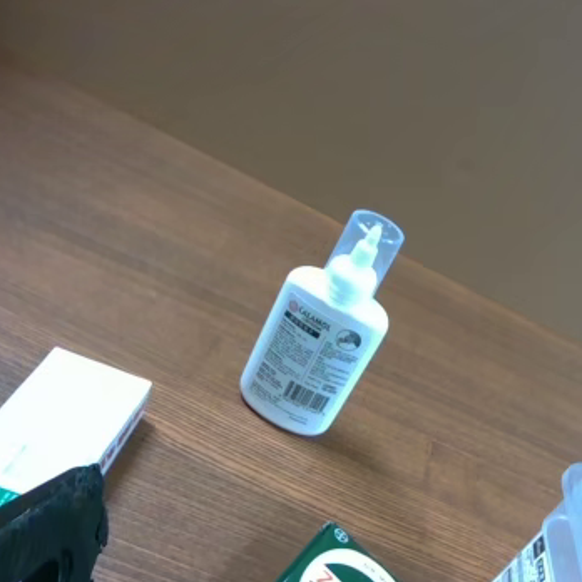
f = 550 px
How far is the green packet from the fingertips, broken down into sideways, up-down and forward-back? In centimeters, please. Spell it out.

left by two centimetres / down by fourteen centimetres / forward by nine centimetres

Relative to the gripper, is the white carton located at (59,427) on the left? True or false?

true

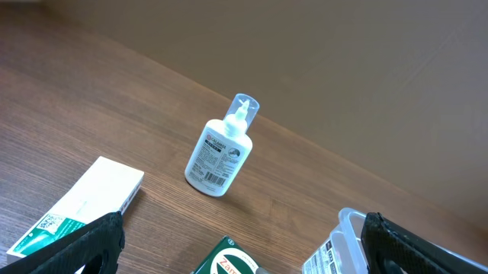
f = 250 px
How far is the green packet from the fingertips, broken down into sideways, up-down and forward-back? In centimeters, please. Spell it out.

left by two centimetres / down by fourteen centimetres / forward by nine centimetres

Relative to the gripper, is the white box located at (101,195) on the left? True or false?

true

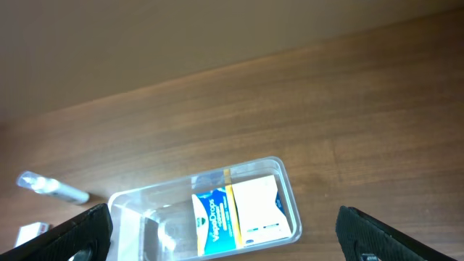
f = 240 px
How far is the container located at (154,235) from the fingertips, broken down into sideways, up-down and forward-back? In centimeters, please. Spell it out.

left by fifteen centimetres / down by thirty-two centimetres / forward by twenty-six centimetres

